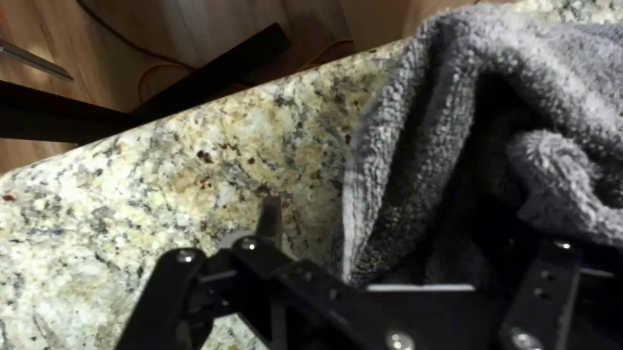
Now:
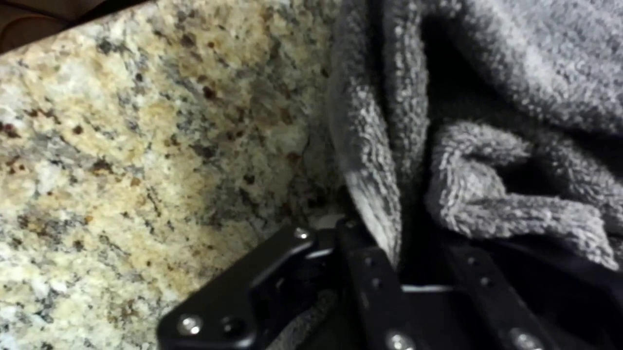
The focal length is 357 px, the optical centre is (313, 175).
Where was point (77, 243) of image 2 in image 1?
hidden
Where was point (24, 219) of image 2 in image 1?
[204, 224]
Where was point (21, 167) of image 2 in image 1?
[209, 185]
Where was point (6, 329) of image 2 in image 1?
hidden
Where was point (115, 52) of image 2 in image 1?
[286, 105]
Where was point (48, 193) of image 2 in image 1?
[223, 206]
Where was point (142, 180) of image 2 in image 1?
[290, 204]
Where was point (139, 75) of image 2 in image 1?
[300, 123]
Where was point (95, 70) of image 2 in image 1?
[270, 117]
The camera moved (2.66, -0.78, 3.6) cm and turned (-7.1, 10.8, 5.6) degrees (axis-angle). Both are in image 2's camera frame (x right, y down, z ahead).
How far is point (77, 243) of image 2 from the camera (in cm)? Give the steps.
In image 1: hidden, so can't triangulate
Depth by eye ≈ 15.7 cm
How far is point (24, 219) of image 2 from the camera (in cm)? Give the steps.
In image 1: (204, 224)
Lens distortion: small
Corrected for the turn = (204, 224) rotated by (7.1, -10.8, -5.6) degrees = (130, 196)
Shift in x = 130 - 24 = 106 px
Pixels from centre = 130 - 313 = -183 px
Depth = (focal length · move right - pixels from centre · move ahead) / shift = (357 · 2.66 - (-183) · 3.6) / 106 = (949.62 - (-658.8)) / 106 = 1608.42 / 106 = 15.2 cm
